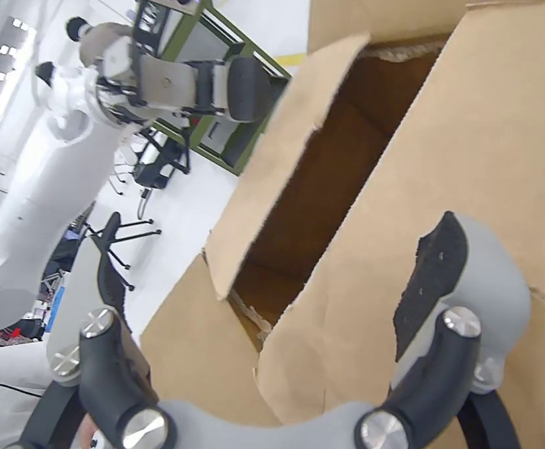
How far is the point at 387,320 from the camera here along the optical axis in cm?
15.2

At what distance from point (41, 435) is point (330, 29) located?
0.329 m

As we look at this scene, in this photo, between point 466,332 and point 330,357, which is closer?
point 466,332

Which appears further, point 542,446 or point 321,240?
point 321,240

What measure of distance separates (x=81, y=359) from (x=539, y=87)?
19.4 centimetres

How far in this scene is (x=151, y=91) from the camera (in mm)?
267

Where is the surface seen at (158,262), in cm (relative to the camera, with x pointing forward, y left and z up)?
(256.9, 94.1, -30.1)

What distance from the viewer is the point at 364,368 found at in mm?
154

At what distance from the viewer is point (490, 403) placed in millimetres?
73

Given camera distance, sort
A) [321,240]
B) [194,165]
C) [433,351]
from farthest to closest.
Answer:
[194,165]
[321,240]
[433,351]

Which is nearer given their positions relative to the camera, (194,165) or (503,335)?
(503,335)

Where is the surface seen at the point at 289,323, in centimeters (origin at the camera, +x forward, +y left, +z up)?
(20.1, -0.9, -6.2)

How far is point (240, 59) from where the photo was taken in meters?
0.284

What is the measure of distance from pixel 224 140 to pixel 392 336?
6.270ft

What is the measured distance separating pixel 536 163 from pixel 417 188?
0.052 m

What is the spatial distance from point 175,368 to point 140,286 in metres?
2.631

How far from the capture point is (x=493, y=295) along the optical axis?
7.5cm

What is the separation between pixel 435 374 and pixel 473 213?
0.317 feet

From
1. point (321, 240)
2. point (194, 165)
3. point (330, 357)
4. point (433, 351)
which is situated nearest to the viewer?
point (433, 351)

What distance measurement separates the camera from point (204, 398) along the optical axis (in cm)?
23.3

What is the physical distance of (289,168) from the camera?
267mm

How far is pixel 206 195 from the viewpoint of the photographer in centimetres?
235.6

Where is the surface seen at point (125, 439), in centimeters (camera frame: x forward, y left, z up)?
(5.6, 2.7, -3.9)
